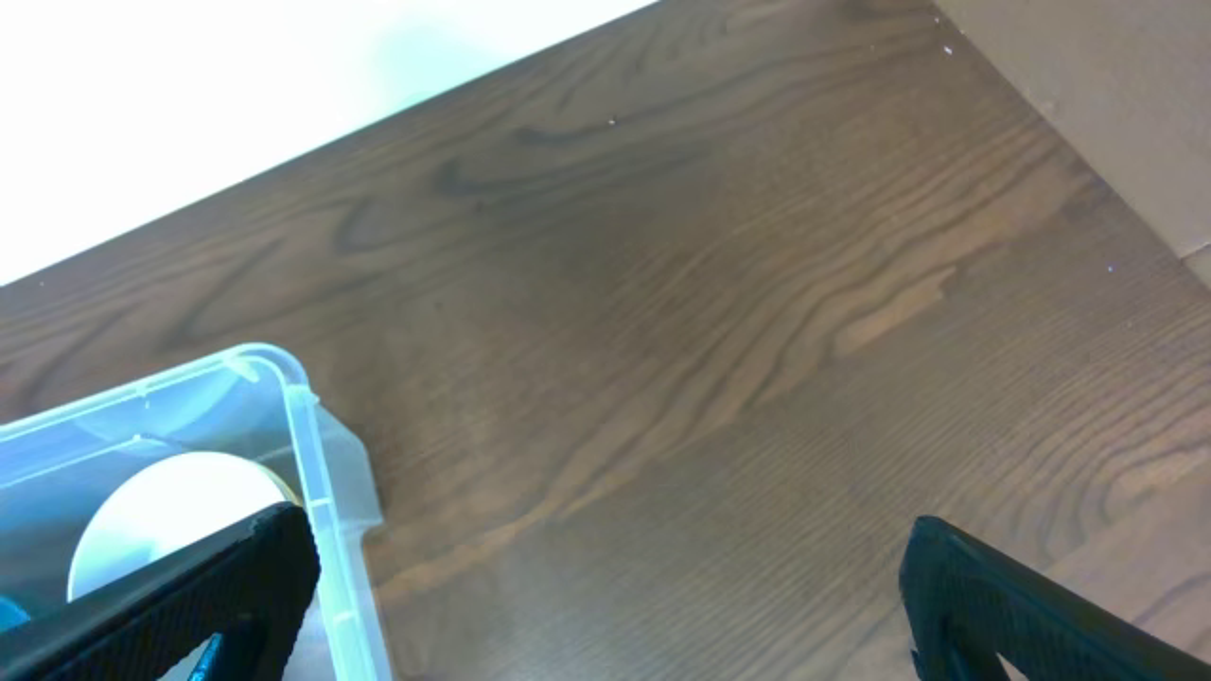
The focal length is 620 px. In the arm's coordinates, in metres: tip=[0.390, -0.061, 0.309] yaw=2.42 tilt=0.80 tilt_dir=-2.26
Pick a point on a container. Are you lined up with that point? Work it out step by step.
Container: at (233, 403)
Where the gripper would land if lowered straight down: (614, 573)
Offset right in the image ~ -0.199 m
Offset up in the image ~ 0.079 m
Image right, in the arm's axes = (cos(yaw), sin(yaw)) = (cos(2.42), sin(2.42)) = (-0.751, 0.661)
Image up, in the arm's axes = (-sin(yaw), cos(yaw)) = (-0.661, -0.751)
Move = offset right * image right + offset up * image up = -0.199 * (-0.751, 0.661) + 0.079 * (-0.661, -0.751) = (0.097, -0.191) m
New position = tip + move = (0.390, -0.061) + (0.097, -0.191) = (0.487, -0.252) m
Length of the move = sqrt(0.097**2 + (-0.191)**2) = 0.214 m
Lined up (within 0.02 m)? 0.214 >= 0.02, so no
